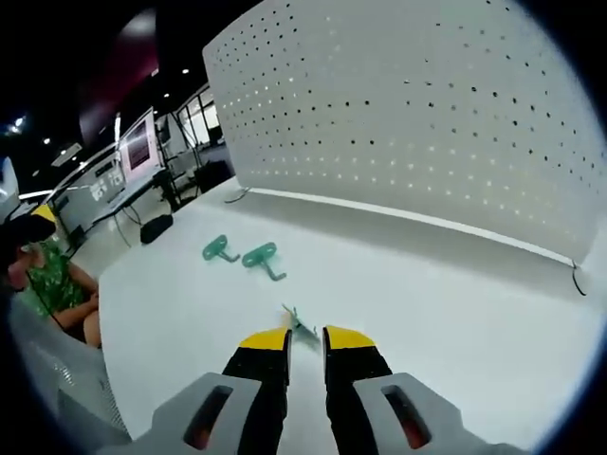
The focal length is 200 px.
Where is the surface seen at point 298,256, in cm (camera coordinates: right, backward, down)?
(-1.0, -23.3, 2.6)

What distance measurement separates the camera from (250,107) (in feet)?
0.955

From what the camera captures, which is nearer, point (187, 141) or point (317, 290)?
point (317, 290)

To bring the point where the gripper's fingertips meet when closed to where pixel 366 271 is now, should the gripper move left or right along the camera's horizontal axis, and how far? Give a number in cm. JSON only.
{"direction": "right", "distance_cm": 4.9}

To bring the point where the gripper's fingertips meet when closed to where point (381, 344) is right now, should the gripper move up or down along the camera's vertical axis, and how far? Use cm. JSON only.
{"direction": "down", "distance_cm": 2.9}

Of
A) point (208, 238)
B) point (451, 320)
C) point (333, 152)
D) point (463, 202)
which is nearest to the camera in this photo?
point (451, 320)

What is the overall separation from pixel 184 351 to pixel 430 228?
31.3 cm

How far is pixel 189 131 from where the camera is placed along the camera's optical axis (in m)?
4.667

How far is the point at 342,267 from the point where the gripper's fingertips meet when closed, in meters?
0.084

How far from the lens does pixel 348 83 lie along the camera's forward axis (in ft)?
0.614

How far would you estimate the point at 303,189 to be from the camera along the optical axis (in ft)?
1.109

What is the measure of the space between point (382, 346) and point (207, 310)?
17.4cm

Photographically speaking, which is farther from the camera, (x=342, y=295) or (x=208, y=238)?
(x=208, y=238)

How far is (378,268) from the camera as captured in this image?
193 mm

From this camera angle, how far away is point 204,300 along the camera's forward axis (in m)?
0.198

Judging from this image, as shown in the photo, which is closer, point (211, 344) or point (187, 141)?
point (211, 344)

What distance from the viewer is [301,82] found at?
0.218m

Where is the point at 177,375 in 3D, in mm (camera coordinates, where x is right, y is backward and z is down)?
(-119, -121, 131)

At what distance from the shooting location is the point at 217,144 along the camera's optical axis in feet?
7.419

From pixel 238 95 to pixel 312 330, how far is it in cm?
38.3

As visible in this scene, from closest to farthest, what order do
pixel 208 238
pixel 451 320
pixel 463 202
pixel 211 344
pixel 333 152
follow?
pixel 451 320
pixel 211 344
pixel 463 202
pixel 333 152
pixel 208 238

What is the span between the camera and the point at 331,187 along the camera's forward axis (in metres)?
0.303

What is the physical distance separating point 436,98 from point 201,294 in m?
0.344

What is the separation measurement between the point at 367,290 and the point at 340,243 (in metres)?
0.076

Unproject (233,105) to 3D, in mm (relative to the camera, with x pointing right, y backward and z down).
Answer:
(-139, -308, -247)

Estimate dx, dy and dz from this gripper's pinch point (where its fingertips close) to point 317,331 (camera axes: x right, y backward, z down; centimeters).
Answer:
(-0.3, -2.4, 2.4)

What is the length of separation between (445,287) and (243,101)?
1.326 feet
